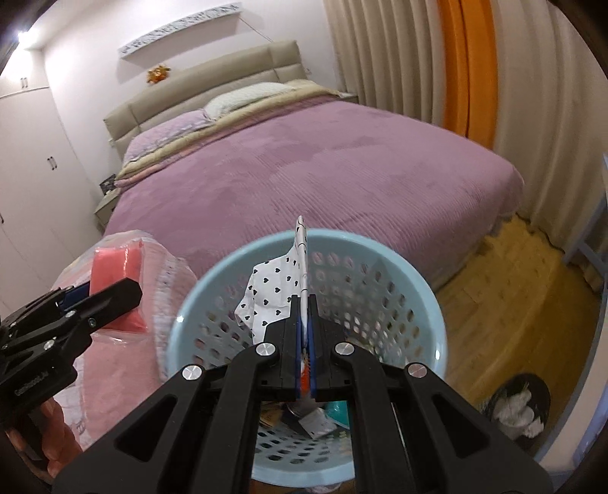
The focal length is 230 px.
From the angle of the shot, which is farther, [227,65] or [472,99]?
[227,65]

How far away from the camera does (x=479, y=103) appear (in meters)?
0.92

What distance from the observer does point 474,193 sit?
55.4cm

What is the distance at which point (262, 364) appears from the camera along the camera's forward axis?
7.6cm

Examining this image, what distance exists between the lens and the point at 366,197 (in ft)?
1.95

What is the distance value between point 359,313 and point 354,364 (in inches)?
10.42

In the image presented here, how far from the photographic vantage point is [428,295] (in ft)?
0.64

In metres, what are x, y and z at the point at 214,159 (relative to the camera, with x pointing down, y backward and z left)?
(-0.446, -1.074, 0.456)

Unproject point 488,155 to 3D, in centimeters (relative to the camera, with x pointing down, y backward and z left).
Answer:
(-36.8, -66.6, -73.9)

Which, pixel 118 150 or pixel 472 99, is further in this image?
pixel 118 150

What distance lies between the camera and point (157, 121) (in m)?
1.48

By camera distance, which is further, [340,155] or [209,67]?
[209,67]

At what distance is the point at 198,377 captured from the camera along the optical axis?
0.06 metres

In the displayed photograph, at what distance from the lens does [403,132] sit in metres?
0.88

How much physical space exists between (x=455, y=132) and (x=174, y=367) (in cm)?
181.9

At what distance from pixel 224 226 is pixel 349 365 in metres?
0.61

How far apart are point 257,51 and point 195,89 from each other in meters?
0.65
